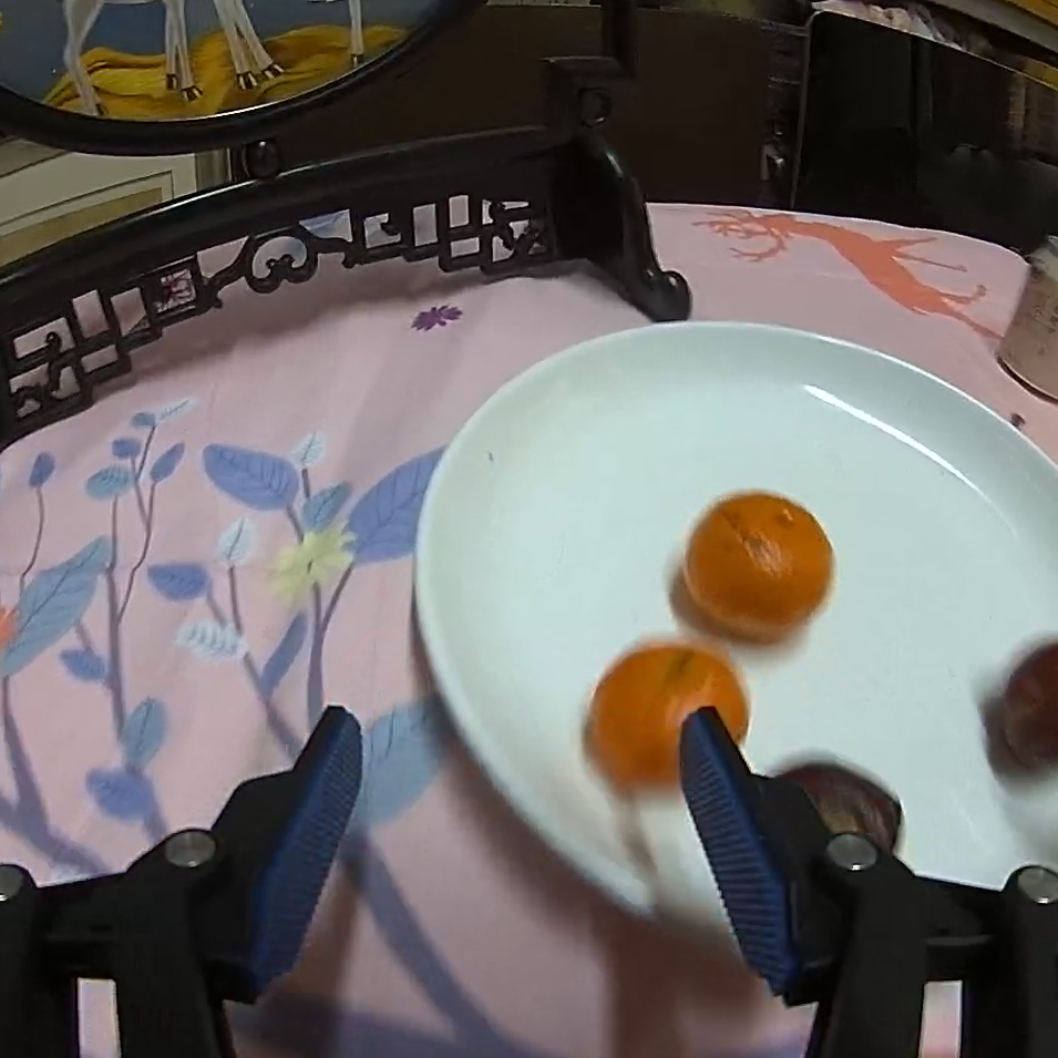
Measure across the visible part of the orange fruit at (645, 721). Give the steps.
Actual size ≈ 3.9 cm
Opposite edges: (592, 757), (730, 666)
Size in pixels = √((730 − 592)² + (757 − 666)²) = 165 px
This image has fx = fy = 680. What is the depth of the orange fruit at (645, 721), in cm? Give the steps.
Distance from the camera = focal length × actual size / size in pixels = 680 × 3.9 / 165 = 16.1 cm
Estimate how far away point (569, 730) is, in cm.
17.3
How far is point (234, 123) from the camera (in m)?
0.237
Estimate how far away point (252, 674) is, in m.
0.193
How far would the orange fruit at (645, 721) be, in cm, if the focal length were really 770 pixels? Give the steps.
Distance from the camera = focal length × actual size / size in pixels = 770 × 3.9 / 165 = 18.2 cm
